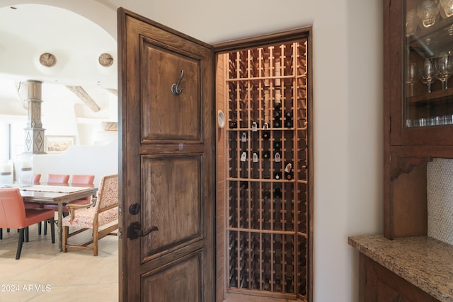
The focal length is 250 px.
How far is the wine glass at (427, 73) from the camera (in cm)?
116.3
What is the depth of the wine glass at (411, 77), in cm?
121.4
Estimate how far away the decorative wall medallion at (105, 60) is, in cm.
512.5
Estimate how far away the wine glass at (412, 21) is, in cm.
121.2
